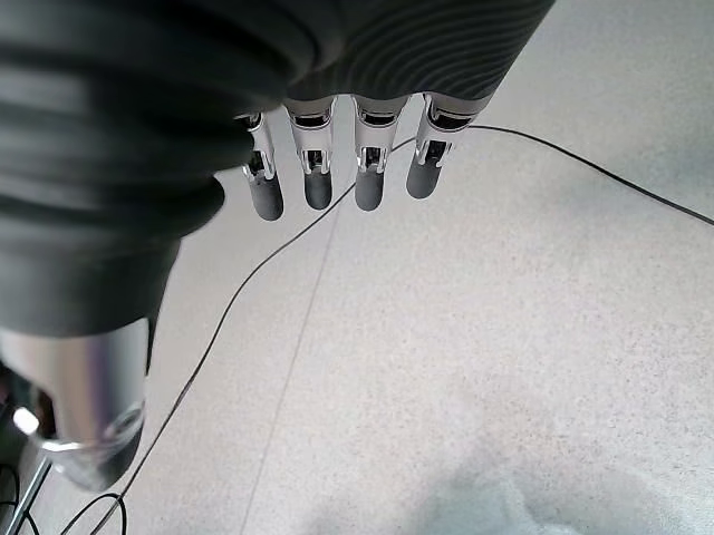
the spot at 306,381 camera depth:
645 mm
the spot at 102,495 camera depth:
703 mm
the spot at 572,289 camera depth:
533 mm
the spot at 542,222 camera depth:
614 mm
the spot at 471,225 camera depth:
678 mm
the spot at 129,437 camera depth:
71 mm
depth at the spot at 350,370:
619 mm
distance the spot at 102,495 to the spot at 542,222:
980 mm
